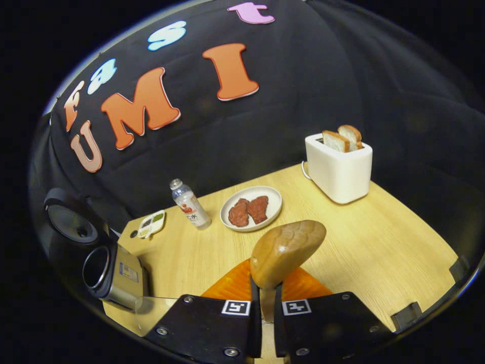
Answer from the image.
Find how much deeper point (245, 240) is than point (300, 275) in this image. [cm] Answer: 31.2 cm
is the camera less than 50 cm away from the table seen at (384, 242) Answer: yes
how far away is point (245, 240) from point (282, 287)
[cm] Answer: 33.7 cm
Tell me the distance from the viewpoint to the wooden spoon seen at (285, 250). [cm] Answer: 7.4 cm
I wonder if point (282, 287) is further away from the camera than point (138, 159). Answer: no
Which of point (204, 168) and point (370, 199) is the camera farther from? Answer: point (204, 168)
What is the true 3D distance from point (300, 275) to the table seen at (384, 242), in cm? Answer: 29.7 cm
